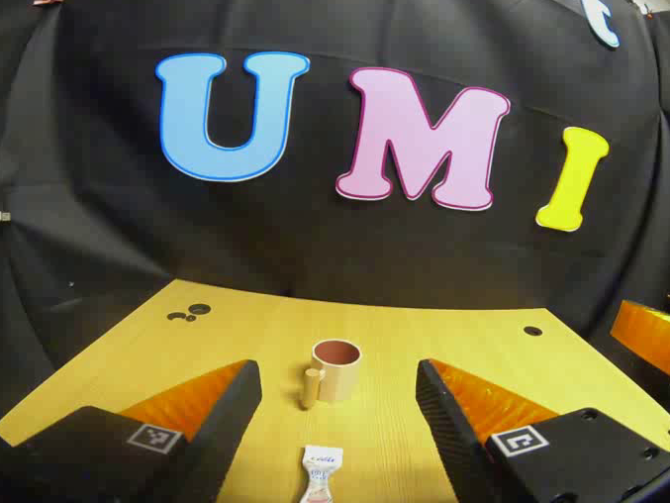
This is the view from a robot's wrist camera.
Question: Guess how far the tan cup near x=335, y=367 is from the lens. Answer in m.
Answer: ~0.437 m

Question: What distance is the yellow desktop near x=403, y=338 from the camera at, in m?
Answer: ~0.668 m

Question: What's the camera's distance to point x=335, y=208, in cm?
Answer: ~66.3 cm

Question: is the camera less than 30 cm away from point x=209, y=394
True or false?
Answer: true

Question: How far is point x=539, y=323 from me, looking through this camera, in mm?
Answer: ~741 mm

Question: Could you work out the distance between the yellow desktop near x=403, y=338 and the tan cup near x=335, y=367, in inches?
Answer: ~10.8 in

